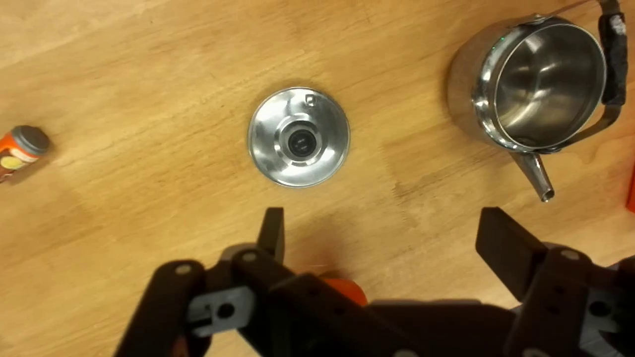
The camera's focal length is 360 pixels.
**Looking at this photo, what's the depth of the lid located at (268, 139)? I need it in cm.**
33.0 centimetres

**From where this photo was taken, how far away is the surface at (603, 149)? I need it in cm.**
40.0 centimetres

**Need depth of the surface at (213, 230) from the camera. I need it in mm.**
369 millimetres

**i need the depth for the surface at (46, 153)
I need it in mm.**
322 millimetres

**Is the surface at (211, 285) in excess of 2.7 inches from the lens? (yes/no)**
Yes

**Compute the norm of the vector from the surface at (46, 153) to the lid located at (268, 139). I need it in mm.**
195 millimetres

